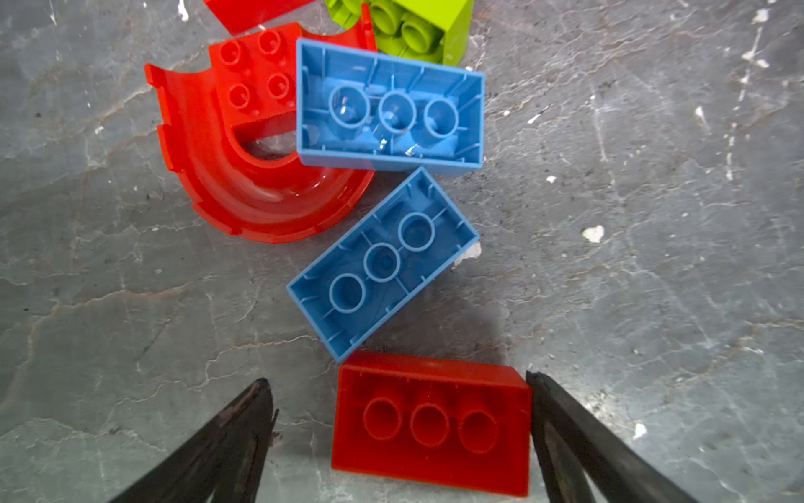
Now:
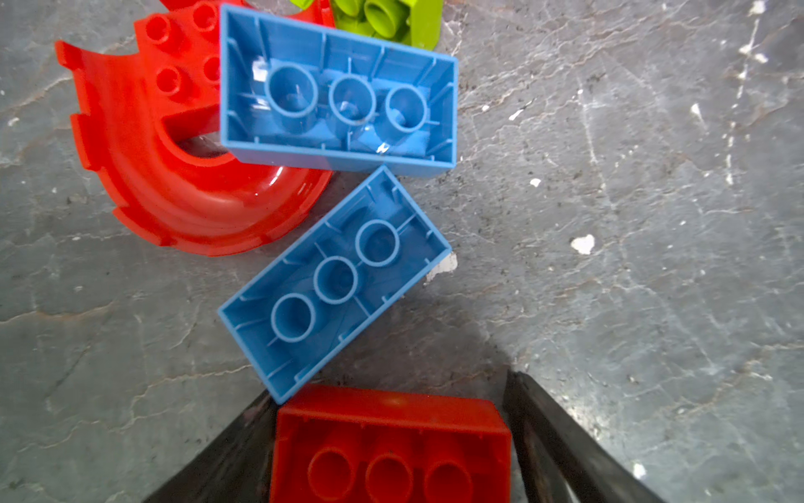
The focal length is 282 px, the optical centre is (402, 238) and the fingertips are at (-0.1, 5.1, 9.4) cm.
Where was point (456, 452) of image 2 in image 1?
[485, 403]
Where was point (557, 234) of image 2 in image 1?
[570, 225]
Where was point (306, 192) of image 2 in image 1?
[352, 188]
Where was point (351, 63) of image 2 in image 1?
[393, 80]
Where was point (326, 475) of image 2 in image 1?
[378, 419]
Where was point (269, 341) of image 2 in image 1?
[325, 313]
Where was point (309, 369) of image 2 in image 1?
[360, 335]
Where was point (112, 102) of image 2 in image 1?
[188, 113]
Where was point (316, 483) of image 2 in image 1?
[370, 425]
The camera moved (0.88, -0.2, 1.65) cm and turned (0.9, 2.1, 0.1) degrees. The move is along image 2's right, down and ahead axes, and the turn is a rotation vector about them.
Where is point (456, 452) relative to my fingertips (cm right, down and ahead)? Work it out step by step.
In image 1: (485, 403)
Lens distortion: small
Without the rotation = (485, 403) rotated by (-0.9, -2.1, -0.1) degrees = (475, 407)
Parallax in y = 407 - 452 = -45 px
Pixels from centre = 407 - 238 = 169 px
Depth = (focal length * move down - pixels from centre * move ahead) / parallax = (282 * (-0.2) - 169 * 1.65) / (-45) = (-56.4 - 278.85) / (-45) = -335.25 / (-45) = 7.5 cm
Right of the camera: about 1.4 cm
Down from the camera: about 5.3 cm
From the fingertips = (right, down, depth) - fingertips = (1.4, 5.3, 7.5) - (-0.1, 5.1, 9.4) = (1.5, 0.2, -1.9) cm
Would the fingertips close on that exact spot? yes
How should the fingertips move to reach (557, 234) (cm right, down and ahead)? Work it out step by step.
In image 1: (570, 225)
Lens distortion: small
Without the rotation = (570, 225) rotated by (-0.9, -2.1, -0.1) degrees = (556, 229)
Parallax in y = 229 - 234 = -5 px, too small to triangulate
Depth by eye: about 10.3 cm
Right of the camera = (x - centre x) * depth / focal length = (557 - 402) * 10.3 / 282 = 5.7 cm
Down from the camera = (y - centre y) * depth / focal length = (234 - 238) * 10.3 / 282 = -0.1 cm
From the fingertips = (right, down, depth) - fingertips = (5.7, -0.1, 10.3) - (-0.1, 5.1, 9.4) = (5.8, -5.2, 0.9) cm
Would the fingertips close on that exact spot? no
